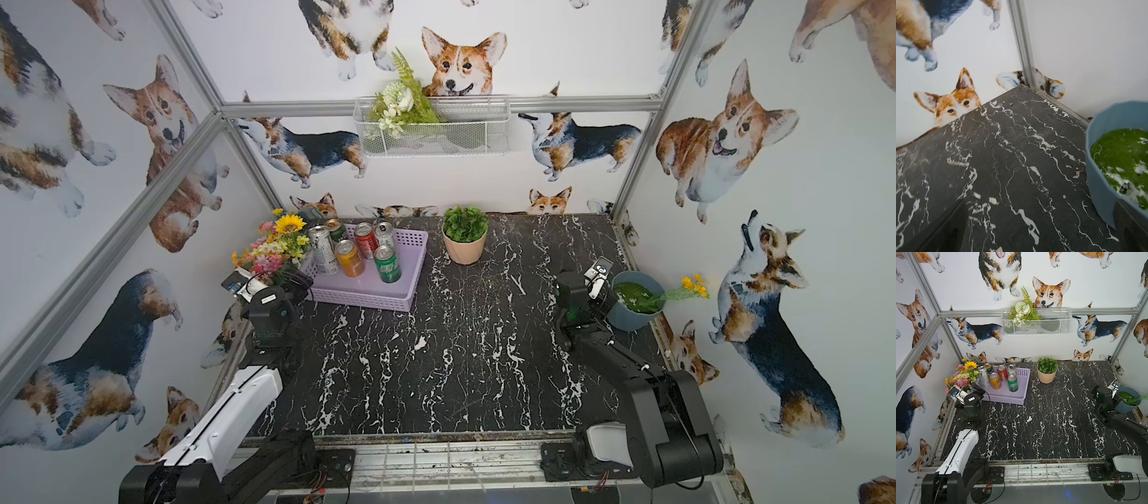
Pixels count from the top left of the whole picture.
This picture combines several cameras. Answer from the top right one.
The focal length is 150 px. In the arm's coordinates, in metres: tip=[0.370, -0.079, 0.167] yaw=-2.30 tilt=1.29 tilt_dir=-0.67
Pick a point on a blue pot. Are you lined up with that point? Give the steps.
Blue pot: pixel (1105, 188)
Spot straight below the gripper: (1062, 251)
Gap right in the image: about 0.051 m
Gap up in the image: about 0.024 m
Image right, in the arm's axes = (cos(yaw), sin(yaw)) = (cos(-2.30), sin(-2.30)) = (-0.666, -0.746)
Image up, in the arm's axes = (-sin(yaw), cos(yaw)) = (0.746, -0.666)
Move = gap right * image right + gap up * image up = 0.051 * (-0.666, -0.746) + 0.024 * (0.746, -0.666) = (-0.016, -0.054) m
New position = tip + move = (0.370, -0.079) + (-0.016, -0.054) = (0.354, -0.133) m
Length of the move = sqrt((-0.016)^2 + (-0.054)^2) = 0.056 m
Lined up (within 0.02 m)? 0.056 >= 0.02, so no
